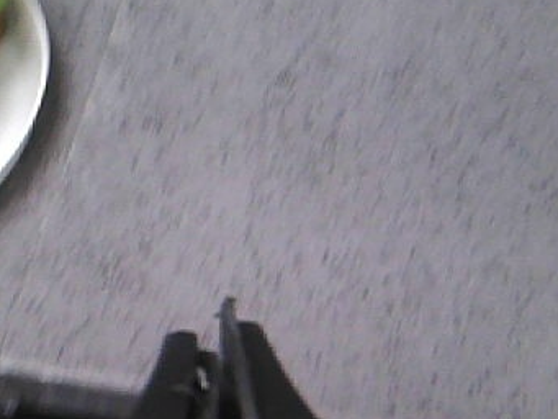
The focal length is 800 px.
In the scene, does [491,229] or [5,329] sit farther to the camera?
[491,229]

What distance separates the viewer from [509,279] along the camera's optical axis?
0.315m

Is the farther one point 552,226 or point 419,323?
point 552,226

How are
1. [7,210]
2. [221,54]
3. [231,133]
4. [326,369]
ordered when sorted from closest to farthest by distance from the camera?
1. [326,369]
2. [7,210]
3. [231,133]
4. [221,54]

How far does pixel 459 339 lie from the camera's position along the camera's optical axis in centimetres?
30.2

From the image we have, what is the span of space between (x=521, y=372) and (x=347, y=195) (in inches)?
3.57

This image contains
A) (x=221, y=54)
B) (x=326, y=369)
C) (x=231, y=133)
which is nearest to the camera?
(x=326, y=369)

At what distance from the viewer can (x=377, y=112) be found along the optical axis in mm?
354

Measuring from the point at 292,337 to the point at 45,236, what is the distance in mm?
105

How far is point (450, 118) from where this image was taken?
353 millimetres

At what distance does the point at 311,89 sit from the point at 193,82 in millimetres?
53

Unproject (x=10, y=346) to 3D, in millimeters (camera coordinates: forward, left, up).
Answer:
(292, 98, -50)

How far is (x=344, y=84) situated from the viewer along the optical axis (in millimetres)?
362

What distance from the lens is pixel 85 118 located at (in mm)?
345

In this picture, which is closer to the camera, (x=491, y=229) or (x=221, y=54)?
(x=491, y=229)

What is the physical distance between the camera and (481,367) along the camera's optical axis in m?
0.296

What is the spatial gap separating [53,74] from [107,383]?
148 millimetres

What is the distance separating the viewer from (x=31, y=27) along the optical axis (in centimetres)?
34.7

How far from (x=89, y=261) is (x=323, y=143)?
11.0 cm

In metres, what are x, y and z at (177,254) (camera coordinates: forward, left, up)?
(0.314, 0.040, -0.018)

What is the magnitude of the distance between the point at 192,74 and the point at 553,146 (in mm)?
157

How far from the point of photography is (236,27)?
1.237 ft

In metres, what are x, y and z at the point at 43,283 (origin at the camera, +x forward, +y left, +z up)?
(0.305, 0.090, -0.029)
